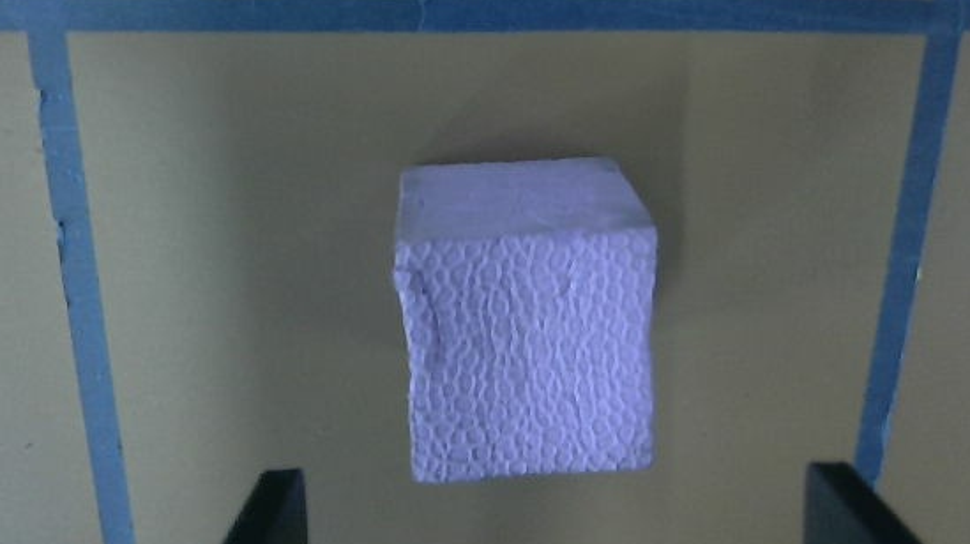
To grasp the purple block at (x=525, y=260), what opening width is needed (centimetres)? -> About 5.2 cm.
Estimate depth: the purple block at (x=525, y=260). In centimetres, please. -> Maybe 17.1 cm.
